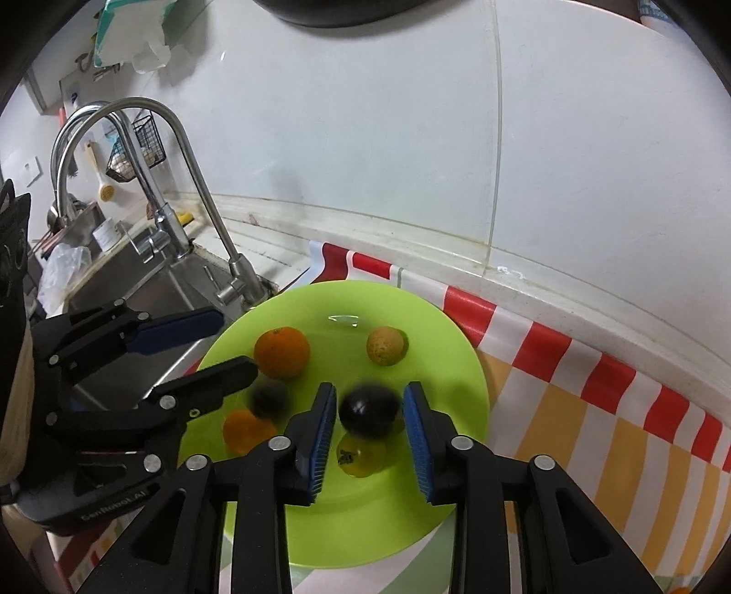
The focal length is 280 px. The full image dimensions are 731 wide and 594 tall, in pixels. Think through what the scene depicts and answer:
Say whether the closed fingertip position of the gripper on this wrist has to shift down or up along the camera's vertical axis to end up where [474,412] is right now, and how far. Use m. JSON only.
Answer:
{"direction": "down", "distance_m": 0.022}

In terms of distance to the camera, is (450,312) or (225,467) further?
(450,312)

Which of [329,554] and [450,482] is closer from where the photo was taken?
[450,482]

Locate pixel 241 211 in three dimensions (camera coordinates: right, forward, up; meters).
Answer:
(-0.187, 0.362, 0.151)

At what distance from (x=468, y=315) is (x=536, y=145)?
136 mm

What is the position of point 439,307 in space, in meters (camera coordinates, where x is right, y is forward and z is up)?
(0.057, 0.225, 0.006)

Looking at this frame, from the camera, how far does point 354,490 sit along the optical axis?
0.143m

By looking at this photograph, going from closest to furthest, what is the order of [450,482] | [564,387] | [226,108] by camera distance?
[450,482]
[564,387]
[226,108]

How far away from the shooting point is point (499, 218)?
0.172 metres

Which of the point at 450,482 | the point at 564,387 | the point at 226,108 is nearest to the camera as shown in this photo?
the point at 450,482

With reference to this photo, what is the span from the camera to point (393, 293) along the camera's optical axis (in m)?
0.228

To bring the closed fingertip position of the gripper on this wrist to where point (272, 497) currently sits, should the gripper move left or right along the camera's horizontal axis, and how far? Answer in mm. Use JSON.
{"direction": "left", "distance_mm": 25}

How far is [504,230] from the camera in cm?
17.5

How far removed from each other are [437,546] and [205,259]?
0.476 meters

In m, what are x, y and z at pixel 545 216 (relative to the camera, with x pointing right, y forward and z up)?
(0.113, 0.148, 0.063)

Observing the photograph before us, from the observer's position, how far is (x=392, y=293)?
0.749ft

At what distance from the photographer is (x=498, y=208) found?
16.7 centimetres

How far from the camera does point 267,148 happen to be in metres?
0.257

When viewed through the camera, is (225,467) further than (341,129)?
No

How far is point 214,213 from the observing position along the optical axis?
0.219m

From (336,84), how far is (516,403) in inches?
10.62

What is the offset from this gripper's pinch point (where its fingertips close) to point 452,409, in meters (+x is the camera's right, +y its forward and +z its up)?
(0.050, 0.032, -0.022)

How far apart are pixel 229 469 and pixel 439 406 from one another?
13.2 centimetres

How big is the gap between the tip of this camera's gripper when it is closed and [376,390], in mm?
6

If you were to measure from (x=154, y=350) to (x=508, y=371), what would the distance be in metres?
0.231

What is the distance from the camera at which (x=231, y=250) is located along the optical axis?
252mm

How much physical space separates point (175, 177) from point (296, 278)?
482mm
